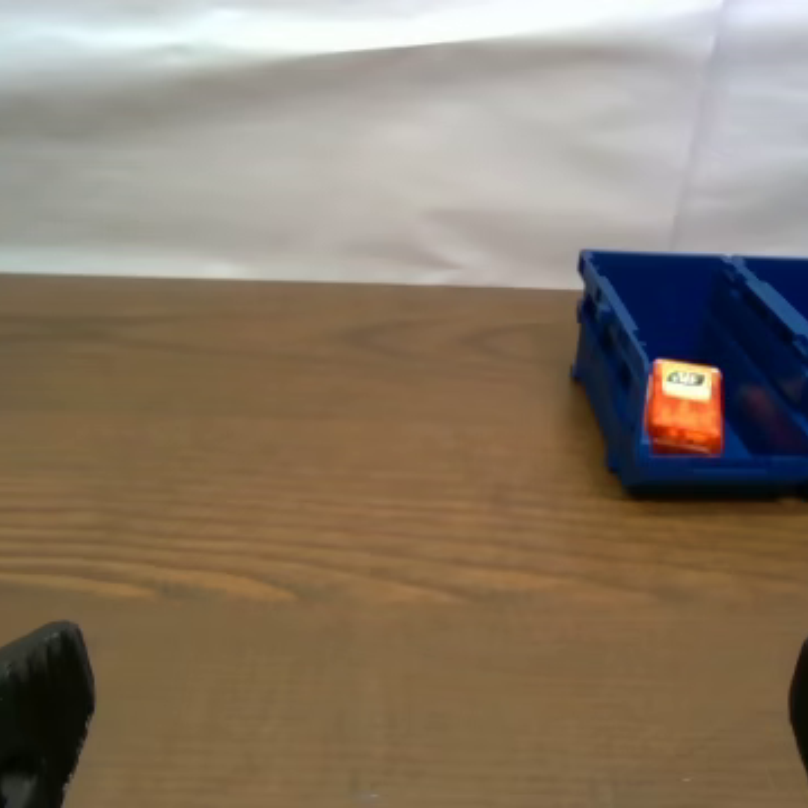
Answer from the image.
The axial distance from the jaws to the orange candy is 29.5 cm.
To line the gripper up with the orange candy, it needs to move 12.1 cm right.
